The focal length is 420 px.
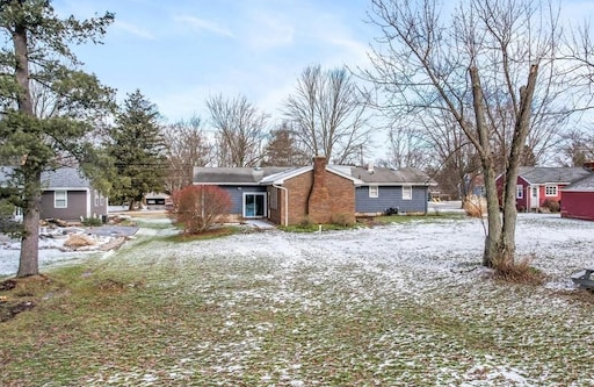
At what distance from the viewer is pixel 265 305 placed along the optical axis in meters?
8.05

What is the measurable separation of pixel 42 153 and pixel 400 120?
8430mm

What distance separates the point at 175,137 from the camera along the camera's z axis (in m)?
51.0

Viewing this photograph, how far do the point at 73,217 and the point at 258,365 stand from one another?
26107 millimetres

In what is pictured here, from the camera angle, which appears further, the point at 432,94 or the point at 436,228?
the point at 436,228

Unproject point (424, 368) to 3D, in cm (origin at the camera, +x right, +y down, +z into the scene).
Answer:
(147, 202, 489)

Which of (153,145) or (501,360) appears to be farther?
(153,145)

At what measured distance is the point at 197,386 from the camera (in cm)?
460

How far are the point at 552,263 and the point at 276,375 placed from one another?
9841 millimetres

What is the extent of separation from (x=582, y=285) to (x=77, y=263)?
13.5m

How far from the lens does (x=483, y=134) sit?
34.1 ft

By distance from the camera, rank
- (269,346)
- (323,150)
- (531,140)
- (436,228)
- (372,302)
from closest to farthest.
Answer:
(269,346)
(372,302)
(531,140)
(436,228)
(323,150)

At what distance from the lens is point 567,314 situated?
699 centimetres

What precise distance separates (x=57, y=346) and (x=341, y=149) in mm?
36227

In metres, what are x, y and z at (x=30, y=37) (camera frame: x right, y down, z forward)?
(-6.22, -3.65, 9.96)

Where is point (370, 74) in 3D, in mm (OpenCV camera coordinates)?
(1879, -3018, 10538)

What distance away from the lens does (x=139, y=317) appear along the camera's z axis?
743cm

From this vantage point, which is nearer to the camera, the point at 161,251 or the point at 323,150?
the point at 161,251

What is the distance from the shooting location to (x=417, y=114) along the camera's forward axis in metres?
11.2

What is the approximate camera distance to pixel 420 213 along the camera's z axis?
31.5 metres

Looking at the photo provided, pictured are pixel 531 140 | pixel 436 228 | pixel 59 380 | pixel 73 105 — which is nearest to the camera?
pixel 59 380

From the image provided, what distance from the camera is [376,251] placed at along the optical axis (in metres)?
14.5

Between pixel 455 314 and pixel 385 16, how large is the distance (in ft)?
23.9
